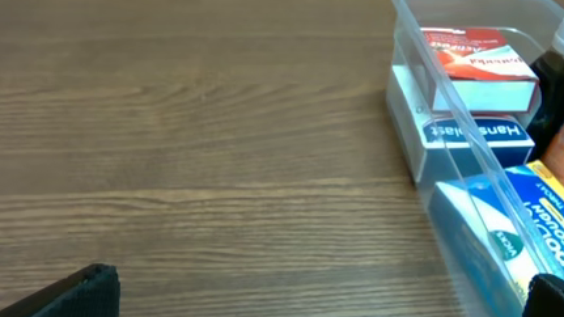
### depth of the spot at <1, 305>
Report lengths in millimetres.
247 mm

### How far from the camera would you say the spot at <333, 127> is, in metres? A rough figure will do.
0.35 m

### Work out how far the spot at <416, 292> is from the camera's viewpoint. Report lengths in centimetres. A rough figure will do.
25 cm

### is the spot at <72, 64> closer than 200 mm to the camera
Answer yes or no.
no

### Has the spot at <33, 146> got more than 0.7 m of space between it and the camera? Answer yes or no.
no

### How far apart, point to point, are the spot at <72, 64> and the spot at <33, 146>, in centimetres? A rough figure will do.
11 cm

